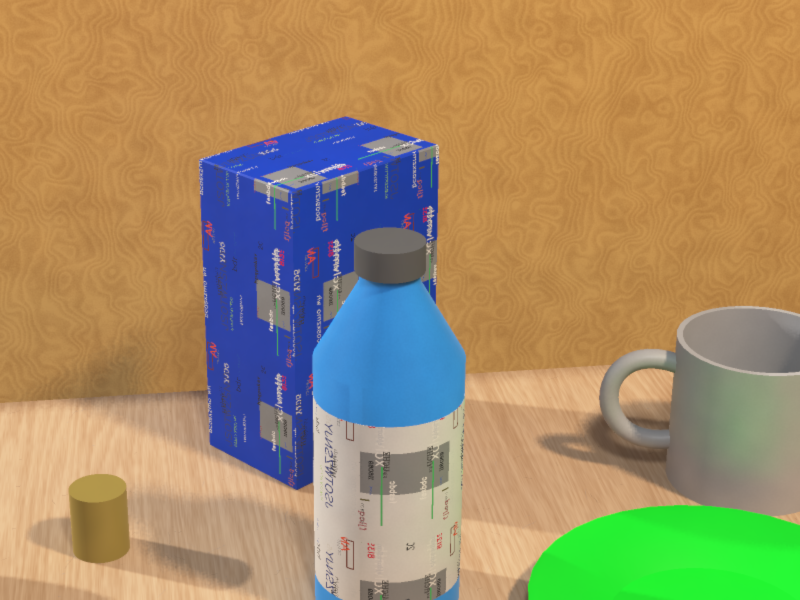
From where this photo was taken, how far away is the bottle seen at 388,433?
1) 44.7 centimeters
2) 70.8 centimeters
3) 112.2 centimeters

2

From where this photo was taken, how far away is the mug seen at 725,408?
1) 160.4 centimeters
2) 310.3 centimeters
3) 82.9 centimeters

3

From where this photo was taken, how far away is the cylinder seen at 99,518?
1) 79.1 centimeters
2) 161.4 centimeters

1

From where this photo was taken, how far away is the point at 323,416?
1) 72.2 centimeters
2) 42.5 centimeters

1

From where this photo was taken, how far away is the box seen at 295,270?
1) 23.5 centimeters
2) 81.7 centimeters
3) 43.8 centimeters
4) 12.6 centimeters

2

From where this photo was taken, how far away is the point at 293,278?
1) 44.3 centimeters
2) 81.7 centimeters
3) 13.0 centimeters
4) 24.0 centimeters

2

